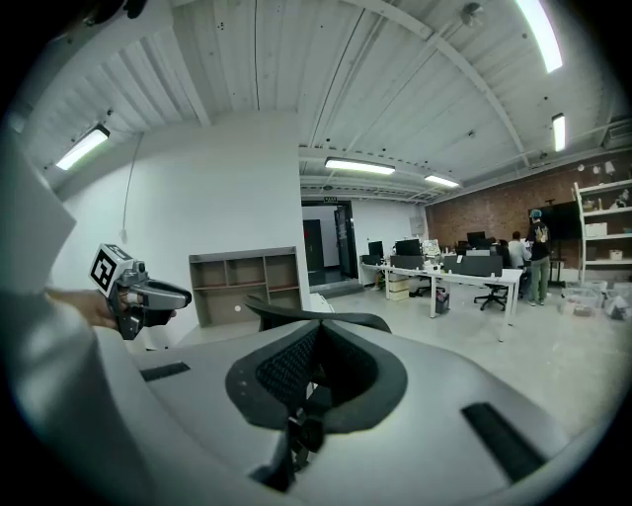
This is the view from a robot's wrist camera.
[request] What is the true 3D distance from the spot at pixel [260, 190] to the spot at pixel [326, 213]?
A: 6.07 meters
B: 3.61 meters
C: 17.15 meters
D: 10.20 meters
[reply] B: 3.61 meters
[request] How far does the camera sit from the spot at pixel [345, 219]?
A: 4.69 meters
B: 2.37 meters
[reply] A: 4.69 meters
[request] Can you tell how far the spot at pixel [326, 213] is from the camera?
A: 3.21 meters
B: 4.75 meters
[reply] B: 4.75 meters
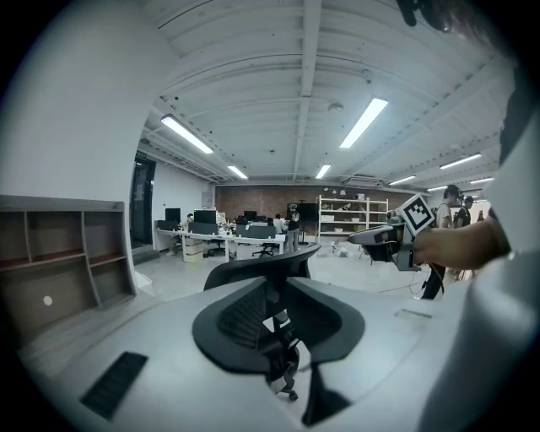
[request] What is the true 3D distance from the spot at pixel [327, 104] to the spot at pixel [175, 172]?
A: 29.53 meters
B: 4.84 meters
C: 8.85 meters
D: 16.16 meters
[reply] B: 4.84 meters
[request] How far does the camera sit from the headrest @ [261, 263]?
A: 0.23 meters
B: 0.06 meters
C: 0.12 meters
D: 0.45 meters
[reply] A: 0.23 meters
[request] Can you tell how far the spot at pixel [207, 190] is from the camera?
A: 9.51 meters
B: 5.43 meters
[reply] B: 5.43 meters
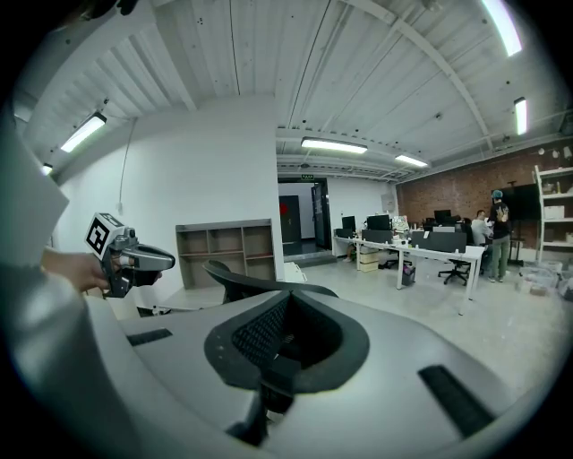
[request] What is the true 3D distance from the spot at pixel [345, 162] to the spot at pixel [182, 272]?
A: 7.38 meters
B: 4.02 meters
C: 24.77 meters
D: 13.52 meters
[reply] B: 4.02 meters
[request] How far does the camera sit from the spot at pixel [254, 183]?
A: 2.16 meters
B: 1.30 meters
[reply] B: 1.30 meters
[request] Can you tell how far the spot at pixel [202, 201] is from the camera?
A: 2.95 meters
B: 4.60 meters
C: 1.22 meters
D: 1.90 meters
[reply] C: 1.22 meters
